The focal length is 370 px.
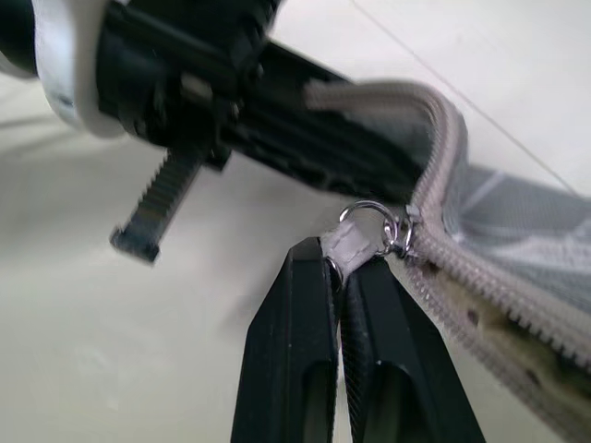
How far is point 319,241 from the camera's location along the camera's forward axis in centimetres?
8.4

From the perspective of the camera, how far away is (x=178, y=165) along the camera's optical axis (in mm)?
102

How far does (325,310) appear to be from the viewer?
0.213ft

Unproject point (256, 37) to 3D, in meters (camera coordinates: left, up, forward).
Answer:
(0.010, 0.050, 0.099)

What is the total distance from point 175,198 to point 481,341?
0.080m

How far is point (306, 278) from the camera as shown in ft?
0.232

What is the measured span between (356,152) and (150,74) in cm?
5.9

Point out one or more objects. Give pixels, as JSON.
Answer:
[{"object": "metal ring", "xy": [374, 221]}]

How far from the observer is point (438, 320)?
0.077m

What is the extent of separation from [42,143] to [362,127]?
158 millimetres

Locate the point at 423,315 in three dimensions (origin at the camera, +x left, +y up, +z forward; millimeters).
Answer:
(-24, -17, 66)

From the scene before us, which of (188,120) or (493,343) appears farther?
(188,120)

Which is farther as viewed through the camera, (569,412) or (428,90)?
(428,90)

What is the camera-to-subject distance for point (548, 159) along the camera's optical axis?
22.2 centimetres

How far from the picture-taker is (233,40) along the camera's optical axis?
9.1 cm

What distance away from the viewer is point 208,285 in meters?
0.138

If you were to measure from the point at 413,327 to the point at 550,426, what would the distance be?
0.100 ft
